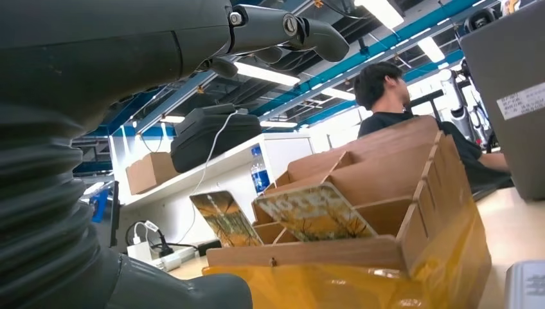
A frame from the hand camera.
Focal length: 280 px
Given 3.9 inches, is the surface at x=347, y=248 nearer the camera than that?
Answer:
no
Quick one: depth of the surface at x=386, y=295? Roughly is fine.
Answer:
5 inches
Find the distance between the surface at x=347, y=248 and the surface at x=386, y=295. Roughly is fine.
Answer:
1 inch
